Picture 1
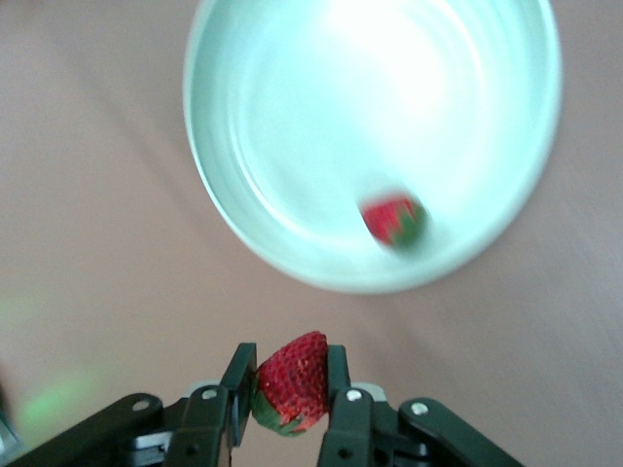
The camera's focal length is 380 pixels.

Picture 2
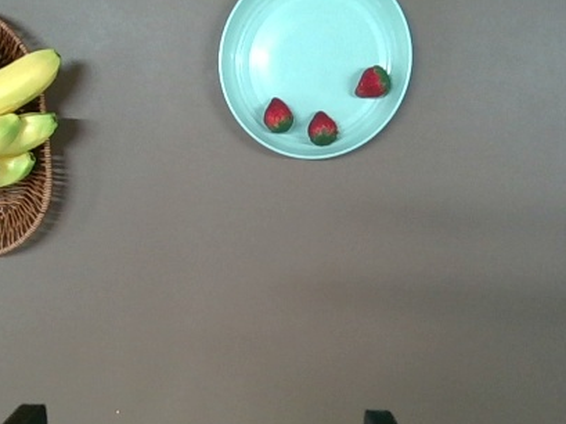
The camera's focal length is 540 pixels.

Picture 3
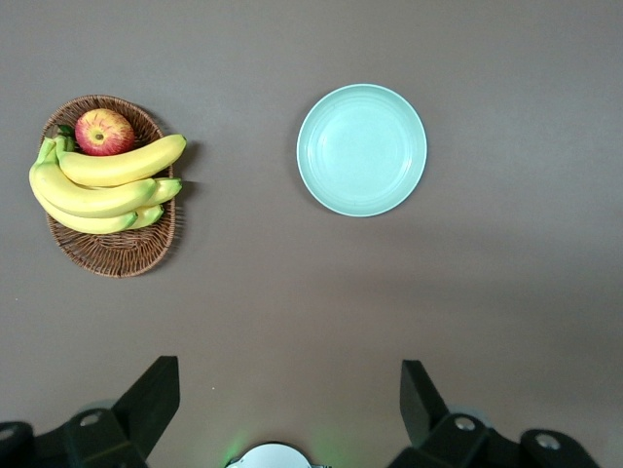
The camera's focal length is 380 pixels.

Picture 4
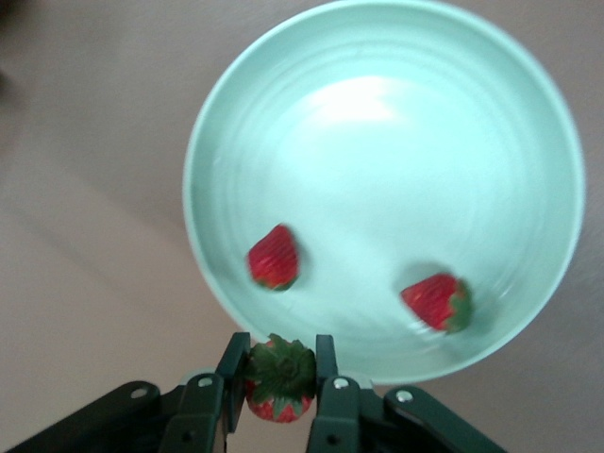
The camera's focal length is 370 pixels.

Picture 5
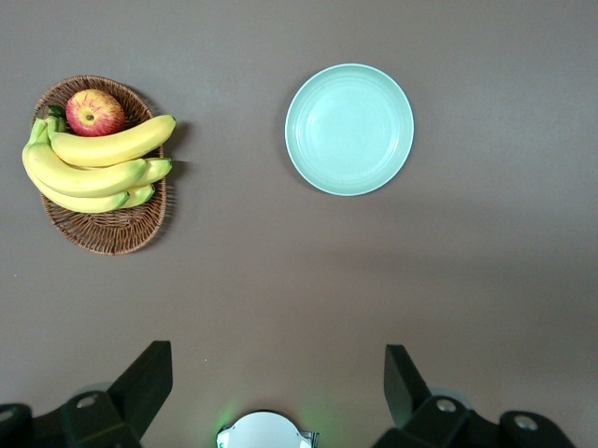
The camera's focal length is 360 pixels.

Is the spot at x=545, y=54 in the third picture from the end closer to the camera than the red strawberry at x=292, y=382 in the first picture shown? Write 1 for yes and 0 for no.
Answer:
0
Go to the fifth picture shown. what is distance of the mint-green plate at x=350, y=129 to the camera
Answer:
57.5cm.
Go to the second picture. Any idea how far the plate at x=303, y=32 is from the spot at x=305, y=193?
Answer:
17.2cm.
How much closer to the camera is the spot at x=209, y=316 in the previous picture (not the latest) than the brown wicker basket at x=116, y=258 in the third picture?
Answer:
35.5cm.
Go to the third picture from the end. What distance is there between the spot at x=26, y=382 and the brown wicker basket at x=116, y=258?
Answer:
31.0cm.
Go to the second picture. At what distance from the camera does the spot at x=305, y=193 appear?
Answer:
61.5cm.
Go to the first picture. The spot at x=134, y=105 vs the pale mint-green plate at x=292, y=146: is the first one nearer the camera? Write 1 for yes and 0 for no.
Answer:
0
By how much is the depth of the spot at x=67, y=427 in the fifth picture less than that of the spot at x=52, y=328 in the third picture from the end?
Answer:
56.6cm.
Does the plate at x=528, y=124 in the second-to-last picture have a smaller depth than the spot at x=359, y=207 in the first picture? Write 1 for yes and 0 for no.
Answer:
1
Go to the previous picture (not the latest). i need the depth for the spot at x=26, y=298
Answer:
30.6cm.
